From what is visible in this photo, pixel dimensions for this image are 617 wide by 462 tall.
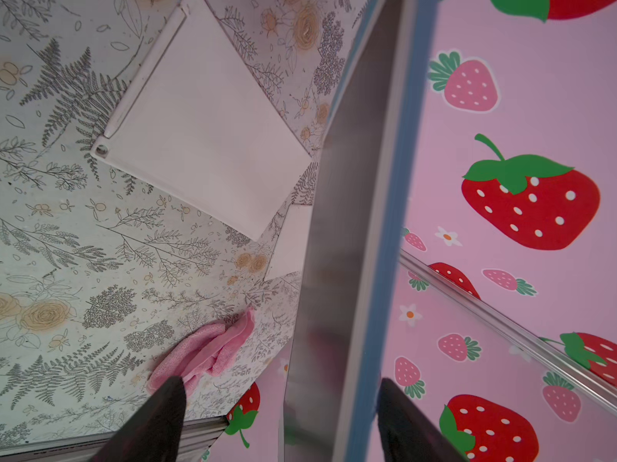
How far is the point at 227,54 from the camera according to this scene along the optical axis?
10.07 inches

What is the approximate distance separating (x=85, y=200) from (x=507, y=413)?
869 mm

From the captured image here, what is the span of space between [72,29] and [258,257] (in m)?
0.343

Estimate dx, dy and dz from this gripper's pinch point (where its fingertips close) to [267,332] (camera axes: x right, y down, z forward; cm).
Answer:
(-9.7, 18.3, 53.3)

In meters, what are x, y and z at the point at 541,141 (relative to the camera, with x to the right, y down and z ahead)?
(0.283, -0.102, 0.344)

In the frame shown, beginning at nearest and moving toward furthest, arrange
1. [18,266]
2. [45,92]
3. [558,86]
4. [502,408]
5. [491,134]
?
[45,92] < [18,266] < [558,86] < [491,134] < [502,408]

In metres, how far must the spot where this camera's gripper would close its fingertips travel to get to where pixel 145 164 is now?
0.250

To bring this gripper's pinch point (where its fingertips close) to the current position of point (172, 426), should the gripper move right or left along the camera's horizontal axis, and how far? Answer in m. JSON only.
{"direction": "left", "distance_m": 0.035}

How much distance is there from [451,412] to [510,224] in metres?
0.450

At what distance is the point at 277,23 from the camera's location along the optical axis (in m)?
0.279

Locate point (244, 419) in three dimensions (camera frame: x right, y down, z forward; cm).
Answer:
(-18.9, 52.1, 73.2)

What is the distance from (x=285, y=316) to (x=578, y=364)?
2.147 feet

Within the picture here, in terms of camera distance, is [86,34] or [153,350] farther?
[153,350]

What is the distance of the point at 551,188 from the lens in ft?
1.240

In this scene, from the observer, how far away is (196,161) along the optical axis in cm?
28.6

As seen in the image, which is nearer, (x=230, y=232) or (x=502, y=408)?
(x=230, y=232)

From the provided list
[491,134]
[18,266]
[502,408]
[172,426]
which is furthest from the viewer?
[502,408]

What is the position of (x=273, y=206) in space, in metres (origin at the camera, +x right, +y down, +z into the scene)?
(-0.058, -0.036, 0.416)

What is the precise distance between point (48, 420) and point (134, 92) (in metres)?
0.408

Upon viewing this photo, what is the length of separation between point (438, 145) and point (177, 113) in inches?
15.76

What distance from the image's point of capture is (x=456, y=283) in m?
0.736

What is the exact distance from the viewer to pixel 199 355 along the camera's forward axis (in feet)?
1.385

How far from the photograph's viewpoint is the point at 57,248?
22.6 cm

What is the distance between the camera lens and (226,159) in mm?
313

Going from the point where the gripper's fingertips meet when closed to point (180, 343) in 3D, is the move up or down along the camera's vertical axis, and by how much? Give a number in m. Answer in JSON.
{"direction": "down", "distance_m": 0.125}

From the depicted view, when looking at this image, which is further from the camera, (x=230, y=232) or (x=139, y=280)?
(x=230, y=232)

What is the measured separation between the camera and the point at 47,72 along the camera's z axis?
0.174 m
